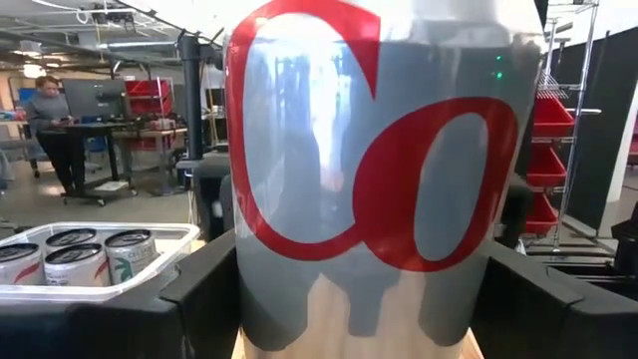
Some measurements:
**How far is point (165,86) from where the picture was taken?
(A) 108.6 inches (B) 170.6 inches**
(B)

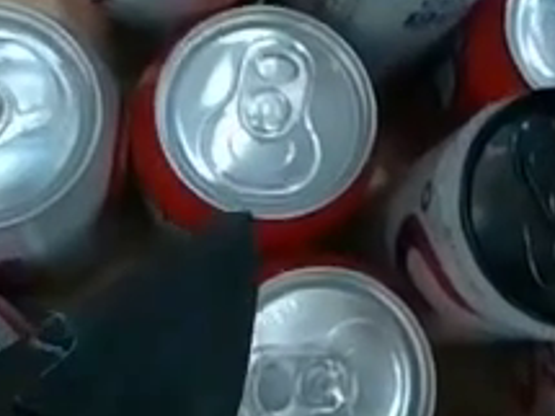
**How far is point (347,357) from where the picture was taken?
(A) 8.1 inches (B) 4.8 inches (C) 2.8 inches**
(A)

